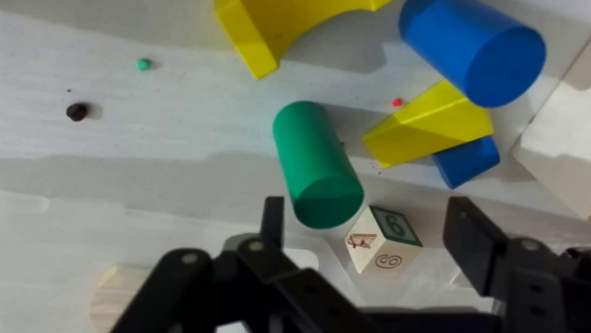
Okay, the yellow block near (428,123) versus the green block near (319,165): which one's closer to the camera? Reply in plain English.

The green block, it seems.

Estimate, in the real 3D scene, the distance from the yellow block near (428,123) to the green block near (319,165). [m] Reply in plain English.

Approximately 0.077 m.

pixel (306,153) or the large blue cylinder near (471,44) nearer to camera
Reply in plain English.

The large blue cylinder near (471,44) sits closer.

